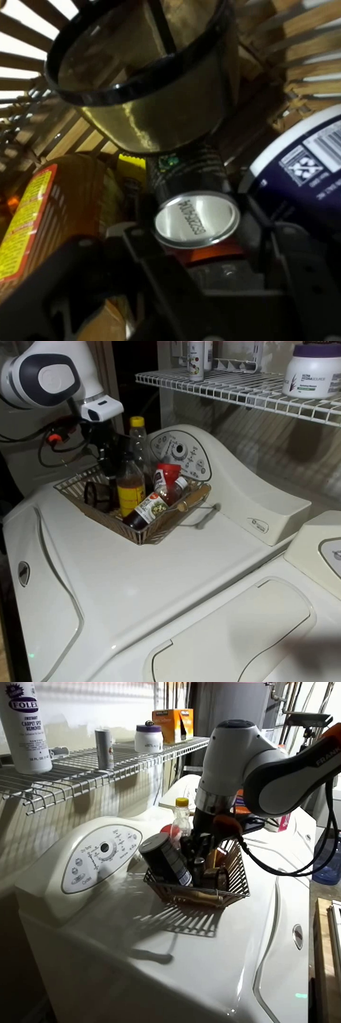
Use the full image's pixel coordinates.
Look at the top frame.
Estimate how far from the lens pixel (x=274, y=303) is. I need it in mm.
96 millimetres, roughly.
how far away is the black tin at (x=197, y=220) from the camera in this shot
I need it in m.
0.162 metres.
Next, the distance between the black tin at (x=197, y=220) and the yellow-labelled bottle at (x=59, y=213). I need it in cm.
Just about 7.7 centimetres.
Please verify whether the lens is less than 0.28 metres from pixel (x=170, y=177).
Yes
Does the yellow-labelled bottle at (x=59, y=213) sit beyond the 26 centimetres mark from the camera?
No
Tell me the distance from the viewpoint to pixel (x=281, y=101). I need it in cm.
Roughly 23.9 centimetres.
